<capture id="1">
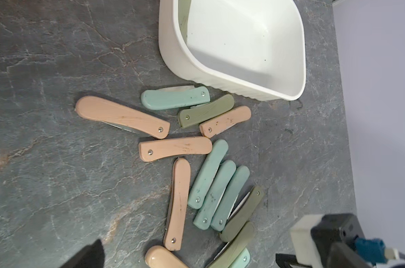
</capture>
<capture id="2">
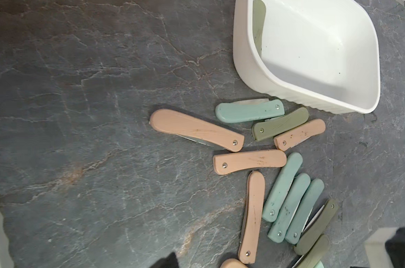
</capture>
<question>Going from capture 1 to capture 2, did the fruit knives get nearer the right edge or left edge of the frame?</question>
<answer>right edge</answer>
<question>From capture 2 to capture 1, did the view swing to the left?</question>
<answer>no</answer>
